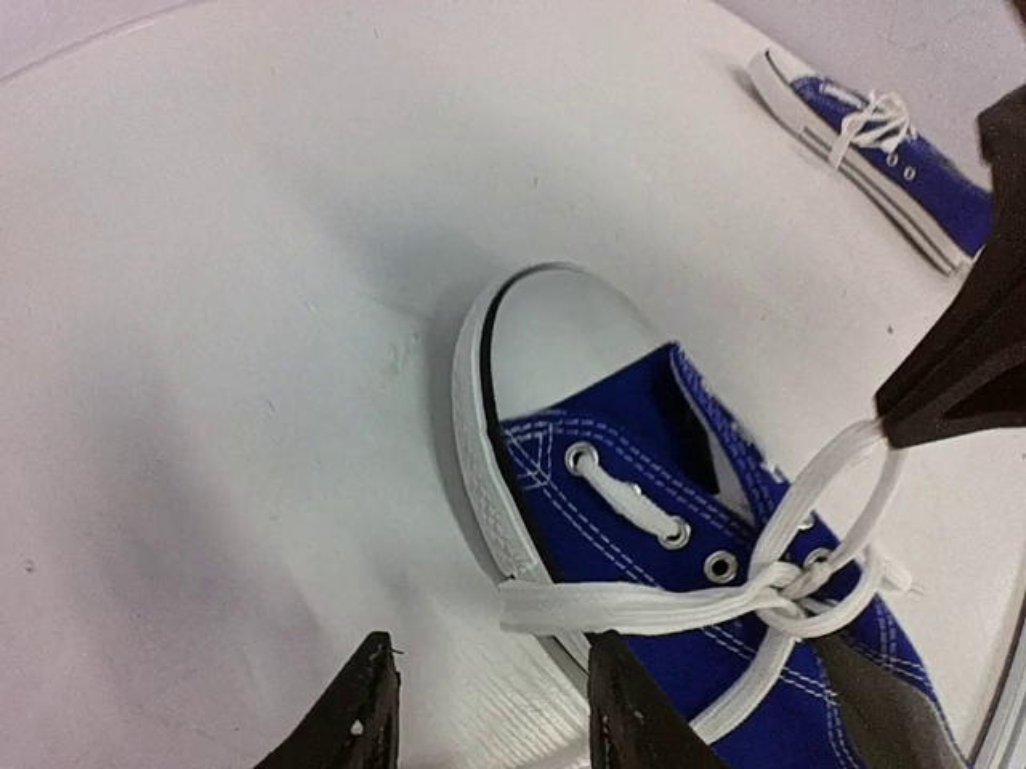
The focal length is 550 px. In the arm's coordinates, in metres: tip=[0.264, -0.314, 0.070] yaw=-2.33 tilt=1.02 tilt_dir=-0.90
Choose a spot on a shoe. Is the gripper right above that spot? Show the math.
Shoe: at (868, 136)
Spot straight below the gripper: (451, 662)
Gap right in the picture ≈ 0.287 m
Gap up in the picture ≈ 0.316 m
Picture right, in the arm's axes = (cos(yaw), sin(yaw)) = (cos(-2.33), sin(-2.33)) = (-0.688, -0.725)
Picture up, in the arm's axes = (-sin(yaw), cos(yaw)) = (0.725, -0.688)
Move = gap right · picture right + gap up · picture up = 0.287 · (-0.688, -0.725) + 0.316 · (0.725, -0.688) = (0.032, -0.425) m
Target = tip + move = (0.264, -0.314) + (0.032, -0.425) = (0.296, -0.739) m
Distance to move = √(0.032² + (-0.425)²) = 0.426 m
Lined up (within 0.02 m)? 0.426 ≥ 0.02, so no
